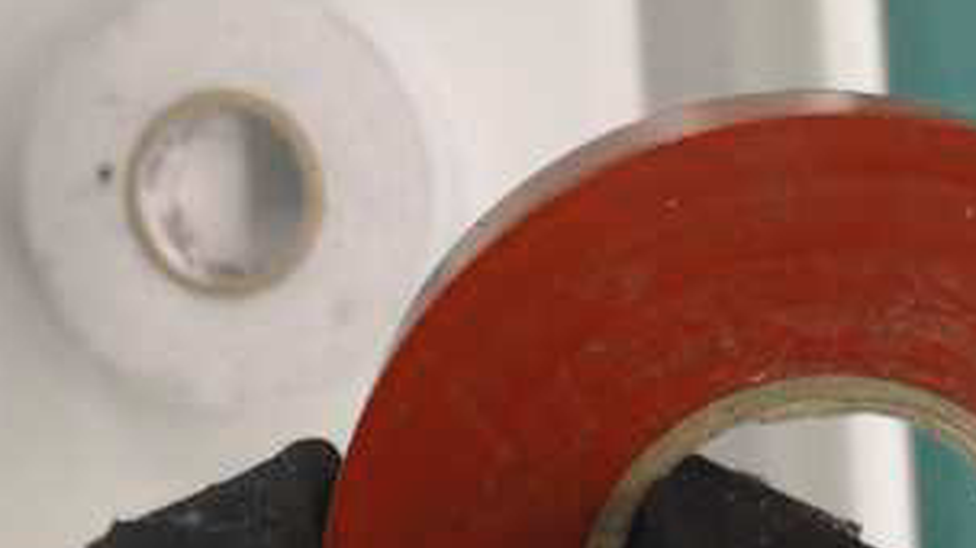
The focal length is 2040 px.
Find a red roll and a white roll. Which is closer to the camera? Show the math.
Red roll: pixel (768, 253), depth ~ 13.9 cm
White roll: pixel (236, 195), depth ~ 38.1 cm
Comparison: 13.9 < 38.1
Answer: red roll
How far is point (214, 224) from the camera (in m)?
0.382
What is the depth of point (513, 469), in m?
0.145
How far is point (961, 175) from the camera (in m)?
0.136
